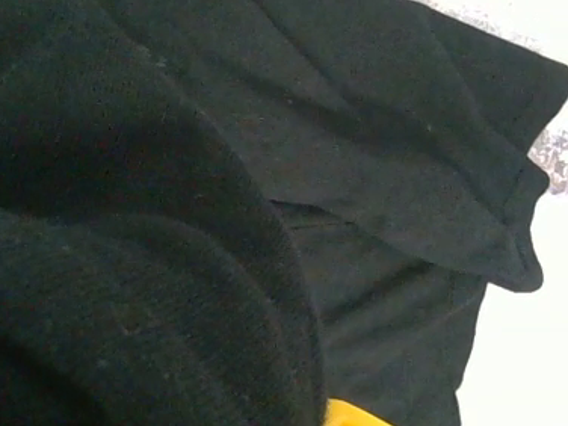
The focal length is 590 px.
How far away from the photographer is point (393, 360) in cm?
27.1

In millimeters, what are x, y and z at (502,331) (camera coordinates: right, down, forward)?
(122, 67, 335)

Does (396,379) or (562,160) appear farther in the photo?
(562,160)

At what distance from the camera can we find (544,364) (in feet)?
1.222

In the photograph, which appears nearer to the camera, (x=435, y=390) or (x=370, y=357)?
(x=370, y=357)

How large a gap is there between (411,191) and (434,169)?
0.016 m

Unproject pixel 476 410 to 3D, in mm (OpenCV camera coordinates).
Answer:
(110, 113, 341)

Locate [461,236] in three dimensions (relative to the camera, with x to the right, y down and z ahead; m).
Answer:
(0.077, 0.010, 0.260)

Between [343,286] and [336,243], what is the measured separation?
0.061ft

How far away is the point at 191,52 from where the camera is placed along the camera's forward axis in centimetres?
18.2

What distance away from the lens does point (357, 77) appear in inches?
8.63

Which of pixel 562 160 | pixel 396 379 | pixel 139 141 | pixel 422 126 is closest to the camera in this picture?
pixel 139 141

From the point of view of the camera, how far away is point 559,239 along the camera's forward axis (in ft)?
1.124

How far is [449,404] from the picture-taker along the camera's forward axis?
31.3cm

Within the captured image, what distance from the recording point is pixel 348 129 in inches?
8.74

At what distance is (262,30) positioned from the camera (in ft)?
0.628

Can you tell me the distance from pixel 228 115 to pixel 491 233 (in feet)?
0.462

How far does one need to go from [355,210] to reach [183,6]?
100mm

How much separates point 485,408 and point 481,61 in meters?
0.202

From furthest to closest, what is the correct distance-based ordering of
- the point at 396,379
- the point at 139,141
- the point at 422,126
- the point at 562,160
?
the point at 562,160
the point at 396,379
the point at 422,126
the point at 139,141

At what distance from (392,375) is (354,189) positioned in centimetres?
10.0

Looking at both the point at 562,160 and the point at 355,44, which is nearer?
the point at 355,44

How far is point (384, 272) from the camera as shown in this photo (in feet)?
0.835
